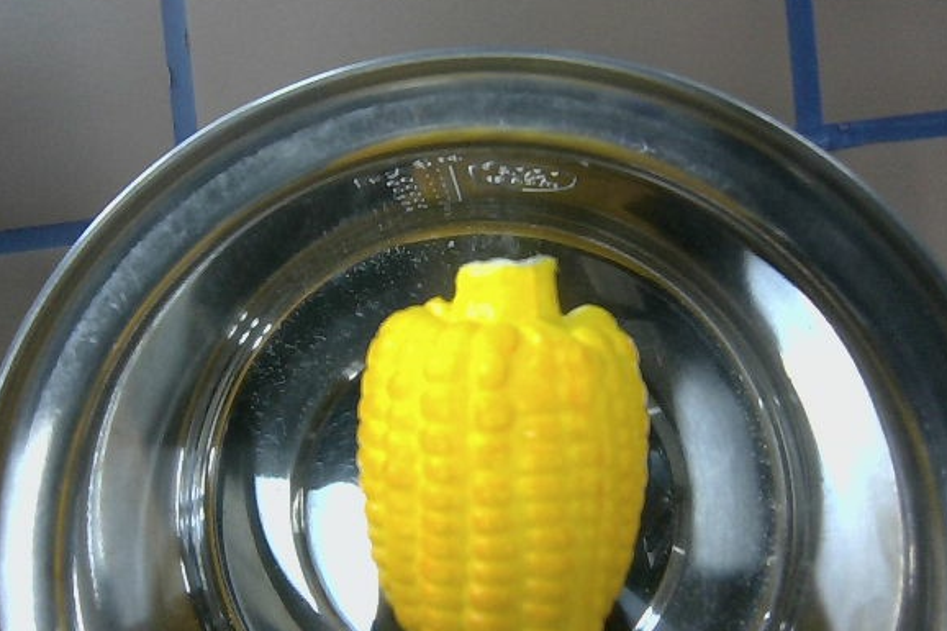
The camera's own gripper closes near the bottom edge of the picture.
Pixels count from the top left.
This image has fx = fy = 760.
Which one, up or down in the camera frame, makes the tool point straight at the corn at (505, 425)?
Up.

